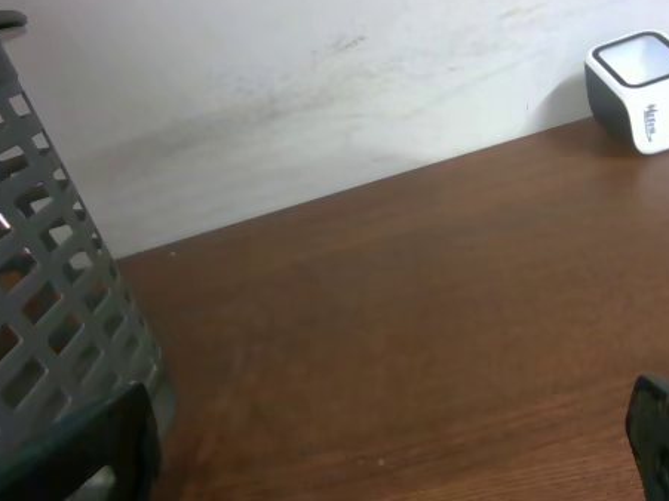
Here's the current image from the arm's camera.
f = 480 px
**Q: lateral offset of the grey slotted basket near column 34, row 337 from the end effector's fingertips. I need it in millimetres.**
195 millimetres left

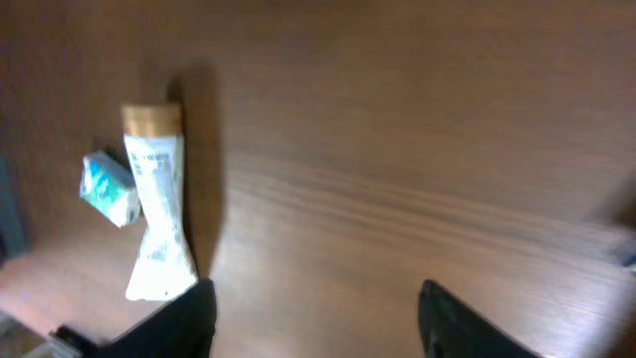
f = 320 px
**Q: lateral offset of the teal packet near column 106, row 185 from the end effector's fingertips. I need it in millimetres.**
225 millimetres left

